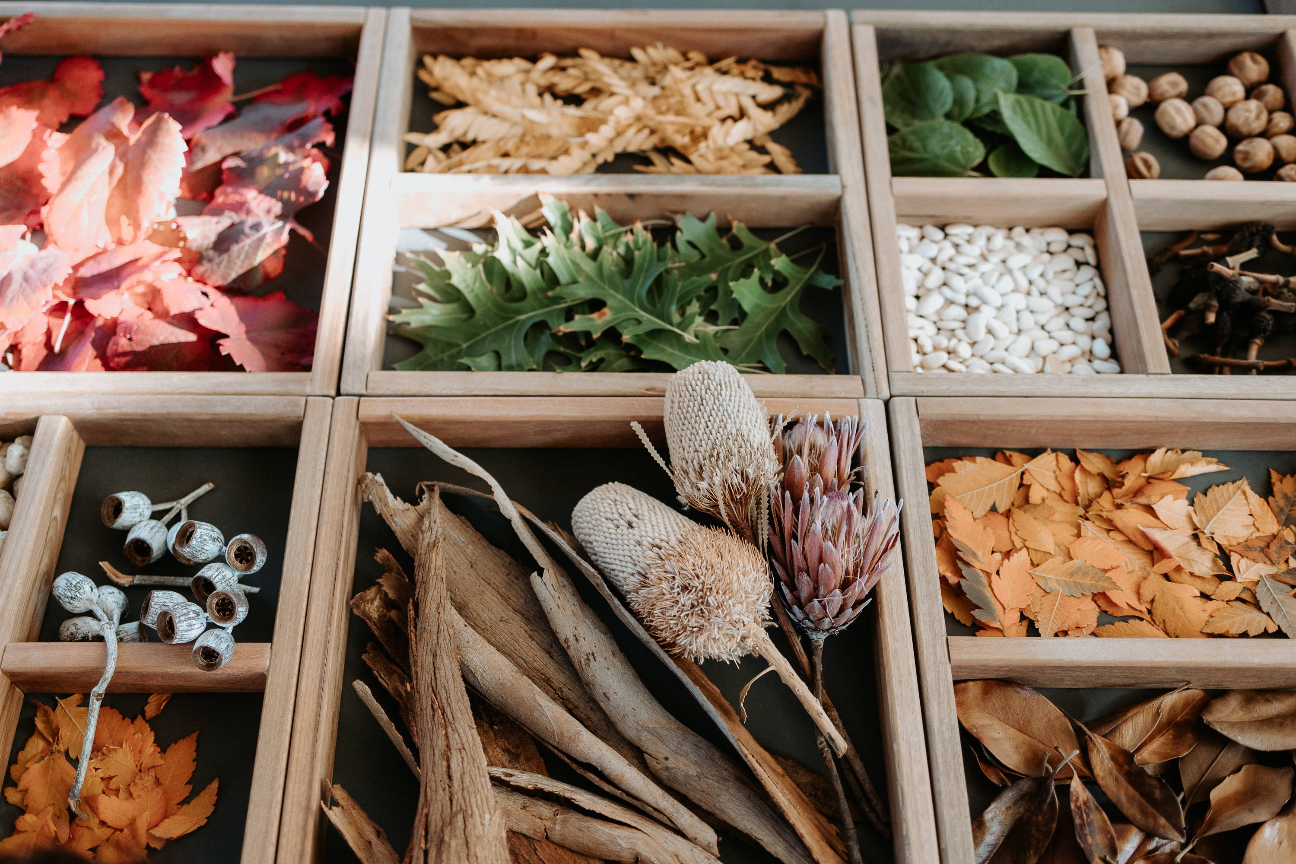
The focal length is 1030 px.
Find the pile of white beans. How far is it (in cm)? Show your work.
Position in the image: (1005, 300)
Opposite edges: (903, 279), (1111, 323)
Apparent span = √((1111 - 903)² + (323 - 279)²) = 213 px
Actual span ≈ 13.5 cm
Depth = focal length · actual span / apparent span = 1030 · 13.5 / 213 = 65.3 cm
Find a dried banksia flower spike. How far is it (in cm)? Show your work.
Position in the image: (688, 584)
Opposite edges: (585, 496), (844, 740)
Apparent span = √((844 - 585)² + (740 - 496)²) = 356 px
Actual span ≈ 17.1 cm
Depth = focal length · actual span / apparent span = 1030 · 17.1 / 356 = 49.5 cm
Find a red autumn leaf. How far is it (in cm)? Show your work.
Position in the image: (263, 332)
Opposite edges: (196, 312), (314, 346)
Apparent span = √((314 - 196)² + (346 - 312)²) = 123 px
Actual span ≈ 7.4 cm
Depth = focal length · actual span / apparent span = 1030 · 7.4 / 123 = 62.0 cm
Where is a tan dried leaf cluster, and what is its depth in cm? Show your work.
Position in the image: (608, 114)
Opposite edges: (406, 138), (802, 106)
Apparent span = √((802 - 406)² + (138 - 106)²) = 397 px
Actual span ≈ 27.0 cm
Depth = focal length · actual span / apparent span = 1030 · 27.0 / 397 = 70.1 cm
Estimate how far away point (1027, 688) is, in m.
0.55
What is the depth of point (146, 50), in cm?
72.2
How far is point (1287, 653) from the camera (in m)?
0.54
